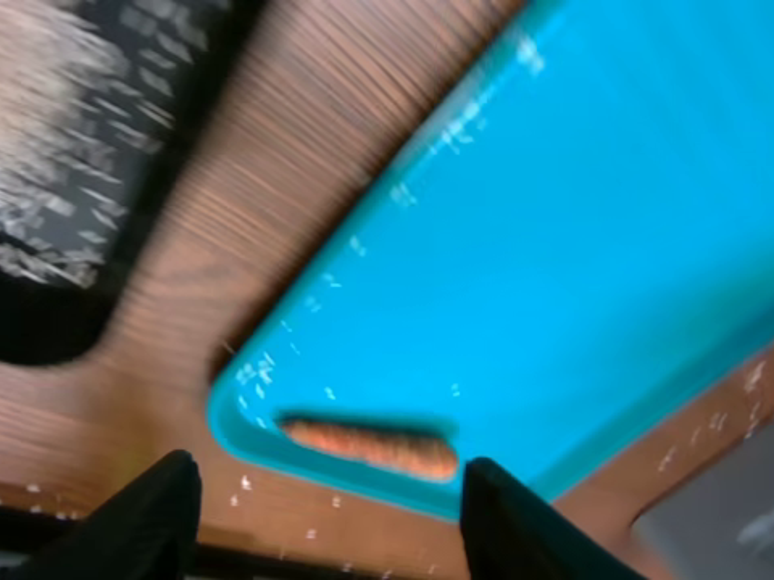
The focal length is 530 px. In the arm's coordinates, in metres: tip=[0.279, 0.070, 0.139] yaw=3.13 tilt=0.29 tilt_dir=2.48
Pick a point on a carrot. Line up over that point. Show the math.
Carrot: at (373, 447)
Going straight down, the gripper lands at: (248, 166)
Error right in the picture ≈ 0.057 m
Error up in the picture ≈ -0.174 m
Picture right, in the arm's axes = (cos(yaw), sin(yaw)) = (cos(3.13), sin(3.13)) = (-1.000, 0.012)
Picture up, in the arm's axes = (-sin(yaw), cos(yaw)) = (-0.012, -1.000)
Move = error right × picture right + error up × picture up = 0.057 × (-1.000, 0.012) + (-0.174) × (-0.012, -1.000) = (-0.055, 0.175) m
New position = tip + move = (0.279, 0.070) + (-0.055, 0.175) = (0.224, 0.245) m
Distance to move = √((-0.055)² + 0.175²) = 0.183 m
Lined up to begin with (within 0.02 m)? 0.183 ≥ 0.02, so no
